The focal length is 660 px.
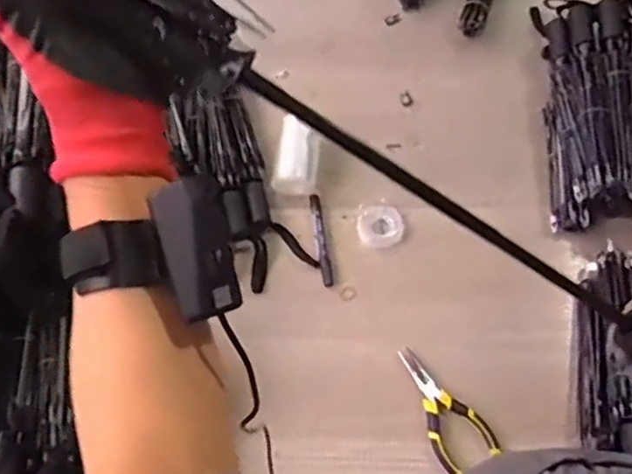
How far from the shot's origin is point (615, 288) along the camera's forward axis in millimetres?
811

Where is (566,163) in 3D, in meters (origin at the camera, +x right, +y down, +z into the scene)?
(0.333, -0.098, 0.878)

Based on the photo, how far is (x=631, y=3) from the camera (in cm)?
87.9

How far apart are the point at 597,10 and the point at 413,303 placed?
47.5 cm

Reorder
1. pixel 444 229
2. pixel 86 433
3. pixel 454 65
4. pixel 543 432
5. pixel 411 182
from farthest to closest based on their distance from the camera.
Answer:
pixel 454 65, pixel 444 229, pixel 543 432, pixel 411 182, pixel 86 433

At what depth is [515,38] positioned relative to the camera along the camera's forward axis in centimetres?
98.6

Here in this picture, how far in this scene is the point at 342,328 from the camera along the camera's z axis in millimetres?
843

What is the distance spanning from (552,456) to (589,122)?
1.677 feet

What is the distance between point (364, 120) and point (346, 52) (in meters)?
0.12

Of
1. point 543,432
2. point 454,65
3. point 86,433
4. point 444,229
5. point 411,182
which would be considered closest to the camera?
point 86,433

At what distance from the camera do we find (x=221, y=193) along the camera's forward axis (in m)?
0.86

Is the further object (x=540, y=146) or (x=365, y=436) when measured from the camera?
(x=540, y=146)

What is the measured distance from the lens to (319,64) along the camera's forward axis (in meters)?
1.00

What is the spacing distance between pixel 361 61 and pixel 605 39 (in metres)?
0.34

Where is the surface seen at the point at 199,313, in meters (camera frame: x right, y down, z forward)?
(-0.058, 0.038, 0.332)

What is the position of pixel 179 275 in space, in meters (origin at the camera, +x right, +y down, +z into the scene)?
(-0.068, 0.019, 0.333)

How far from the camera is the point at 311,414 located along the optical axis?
2.649 ft

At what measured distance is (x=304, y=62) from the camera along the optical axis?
3.283 ft

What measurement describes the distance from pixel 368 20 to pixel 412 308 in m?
0.46

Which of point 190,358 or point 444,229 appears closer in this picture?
point 190,358

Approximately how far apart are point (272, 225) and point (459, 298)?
26.4cm

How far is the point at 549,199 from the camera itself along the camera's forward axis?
35.06 inches

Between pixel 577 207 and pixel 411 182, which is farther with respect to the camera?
pixel 577 207
